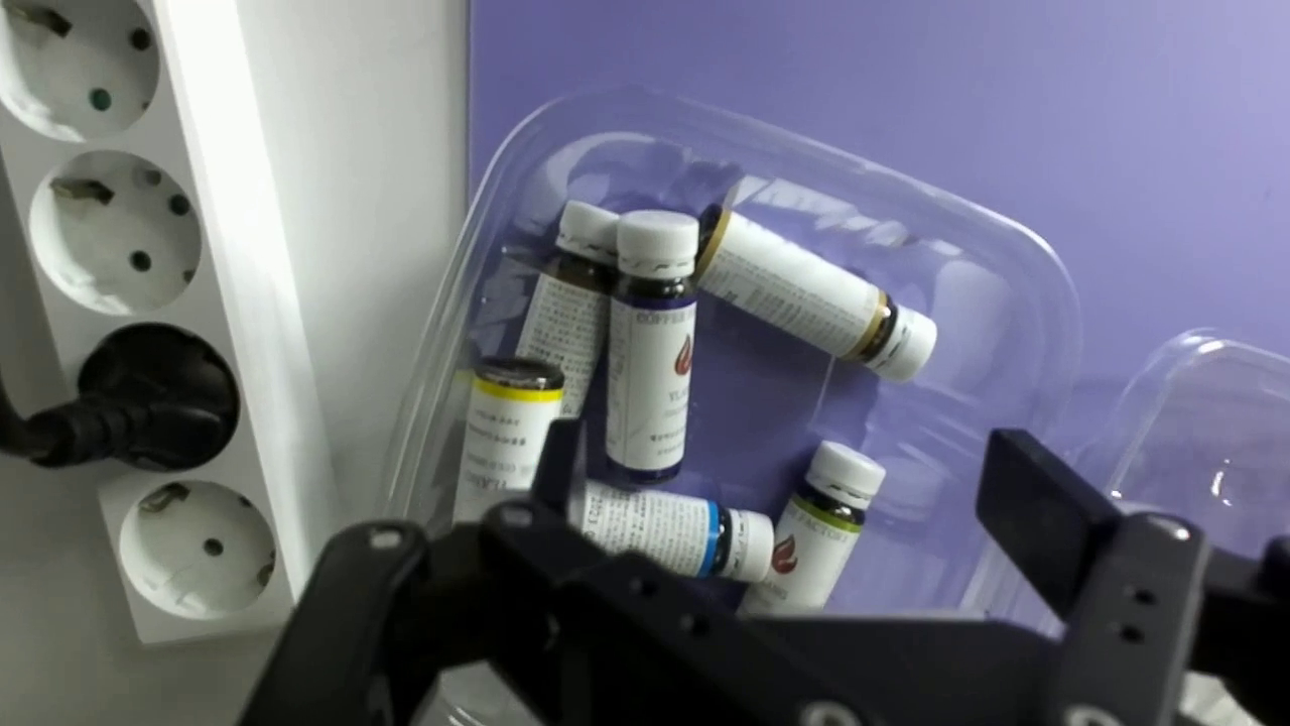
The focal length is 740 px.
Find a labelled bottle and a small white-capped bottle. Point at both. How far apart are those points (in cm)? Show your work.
Labelled bottle: at (566, 321), depth ≈ 21.1 cm
Small white-capped bottle: at (710, 540), depth ≈ 22.8 cm
Difference in the image plane ≈ 7.9 cm
Depth difference = 22.8 − 21.1 = 1.7 cm
Distance = √(difference in the image plane² + depth difference²) = √(7.9² + 1.7²) = 8.1 cm
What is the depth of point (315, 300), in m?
0.228
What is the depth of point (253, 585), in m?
0.212
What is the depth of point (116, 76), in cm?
19.5
